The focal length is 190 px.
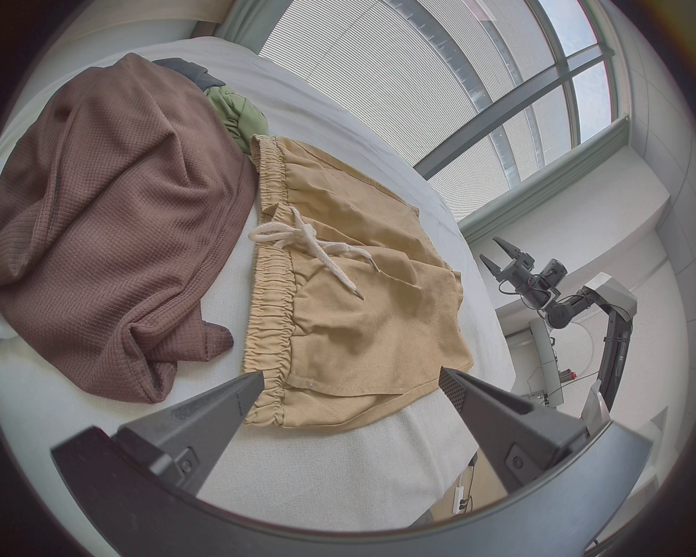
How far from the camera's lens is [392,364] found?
20.1 centimetres

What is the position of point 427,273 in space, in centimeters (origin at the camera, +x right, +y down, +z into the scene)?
(13.1, -1.0, 29.4)

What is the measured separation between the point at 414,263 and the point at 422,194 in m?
0.714

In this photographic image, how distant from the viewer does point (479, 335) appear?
1.641 ft

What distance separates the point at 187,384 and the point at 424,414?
267mm

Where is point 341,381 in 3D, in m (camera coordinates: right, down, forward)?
(-0.005, 0.087, 0.149)

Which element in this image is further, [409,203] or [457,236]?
[457,236]

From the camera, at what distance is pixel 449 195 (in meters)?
1.453

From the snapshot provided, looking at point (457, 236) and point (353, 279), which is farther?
point (457, 236)

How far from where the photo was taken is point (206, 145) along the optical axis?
5.03 inches

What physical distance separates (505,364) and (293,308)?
1.037m

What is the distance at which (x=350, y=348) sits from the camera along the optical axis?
0.167 metres

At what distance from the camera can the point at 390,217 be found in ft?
1.323

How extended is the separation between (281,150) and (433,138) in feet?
4.726

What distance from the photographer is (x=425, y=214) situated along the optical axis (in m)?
0.642

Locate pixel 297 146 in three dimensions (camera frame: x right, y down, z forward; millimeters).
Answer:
(-77, -202, 243)

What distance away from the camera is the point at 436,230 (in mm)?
653

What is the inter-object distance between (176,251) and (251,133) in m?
0.198

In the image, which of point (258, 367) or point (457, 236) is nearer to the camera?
point (258, 367)

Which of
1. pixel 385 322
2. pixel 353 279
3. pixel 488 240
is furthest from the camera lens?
pixel 488 240

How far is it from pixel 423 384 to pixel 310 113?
63.4cm

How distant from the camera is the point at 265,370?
0.106m

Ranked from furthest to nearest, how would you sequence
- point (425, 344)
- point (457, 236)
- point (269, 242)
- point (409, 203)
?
point (457, 236)
point (409, 203)
point (425, 344)
point (269, 242)
